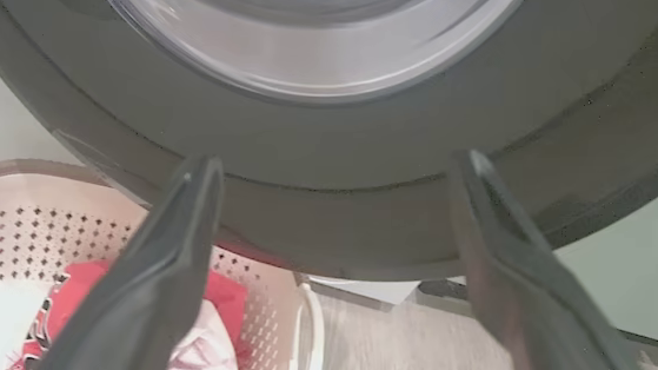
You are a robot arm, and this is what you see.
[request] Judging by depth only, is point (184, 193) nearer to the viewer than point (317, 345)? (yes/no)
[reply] Yes
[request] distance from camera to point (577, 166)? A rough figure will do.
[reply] 250 millimeters
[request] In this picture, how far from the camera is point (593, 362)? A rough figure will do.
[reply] 64 millimeters
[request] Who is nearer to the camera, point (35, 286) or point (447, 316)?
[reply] Point (35, 286)
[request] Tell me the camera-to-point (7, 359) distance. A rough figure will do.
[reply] 516 millimeters
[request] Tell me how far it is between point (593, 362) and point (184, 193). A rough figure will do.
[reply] 65 millimeters
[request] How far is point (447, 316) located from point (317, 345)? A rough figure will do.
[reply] 369 millimeters
